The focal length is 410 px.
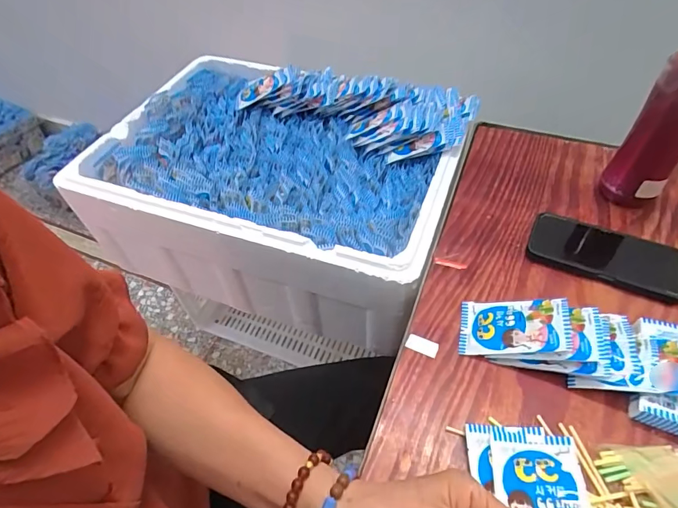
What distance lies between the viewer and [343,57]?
0.661m

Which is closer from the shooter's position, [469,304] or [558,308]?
[558,308]

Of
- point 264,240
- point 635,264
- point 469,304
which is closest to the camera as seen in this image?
point 469,304

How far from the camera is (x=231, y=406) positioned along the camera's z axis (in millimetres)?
313

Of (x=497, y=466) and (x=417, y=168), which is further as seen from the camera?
(x=417, y=168)

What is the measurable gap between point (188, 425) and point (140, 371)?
2.46 inches

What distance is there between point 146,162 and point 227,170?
0.132m

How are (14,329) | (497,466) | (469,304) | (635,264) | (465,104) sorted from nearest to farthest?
(14,329) → (497,466) → (469,304) → (635,264) → (465,104)

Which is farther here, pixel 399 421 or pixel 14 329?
pixel 399 421

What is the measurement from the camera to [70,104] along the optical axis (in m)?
1.428

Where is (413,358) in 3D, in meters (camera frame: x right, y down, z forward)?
(0.077, 0.109, 0.424)

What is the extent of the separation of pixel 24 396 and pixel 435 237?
0.437m

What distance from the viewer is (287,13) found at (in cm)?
57.8

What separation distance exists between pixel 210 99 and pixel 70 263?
2.079 feet

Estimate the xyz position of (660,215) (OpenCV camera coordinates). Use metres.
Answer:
(0.423, -0.051, 0.538)

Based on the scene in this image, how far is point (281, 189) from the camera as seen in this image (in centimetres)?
62.7

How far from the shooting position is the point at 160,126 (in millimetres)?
715

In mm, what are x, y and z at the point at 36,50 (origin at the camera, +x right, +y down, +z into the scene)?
(-946, -636, 1281)

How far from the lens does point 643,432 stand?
368 millimetres

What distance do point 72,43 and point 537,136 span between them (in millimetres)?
1316

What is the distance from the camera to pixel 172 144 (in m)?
0.700

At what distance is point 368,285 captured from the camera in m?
0.515

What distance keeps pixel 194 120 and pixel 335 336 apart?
0.467 metres
